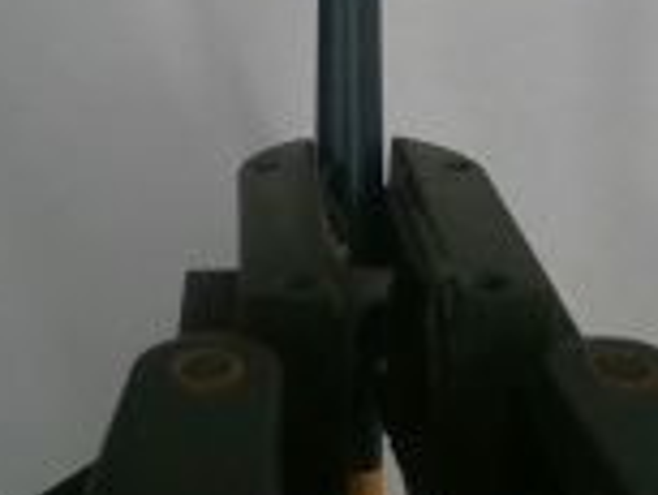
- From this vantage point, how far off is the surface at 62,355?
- 174 millimetres
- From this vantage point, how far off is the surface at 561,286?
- 168 millimetres
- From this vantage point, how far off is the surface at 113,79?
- 174 millimetres
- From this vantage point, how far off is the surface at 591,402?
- 71 millimetres
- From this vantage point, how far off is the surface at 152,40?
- 174 millimetres
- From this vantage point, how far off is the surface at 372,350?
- 92 millimetres
